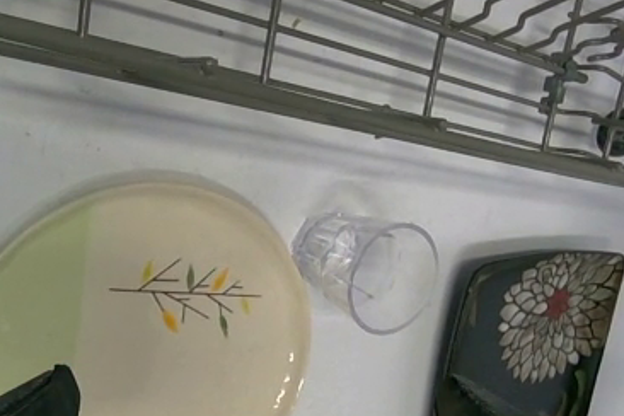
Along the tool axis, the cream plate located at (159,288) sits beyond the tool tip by 16 cm.
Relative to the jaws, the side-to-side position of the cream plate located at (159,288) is 6 cm left.
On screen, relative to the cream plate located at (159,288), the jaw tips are lower.
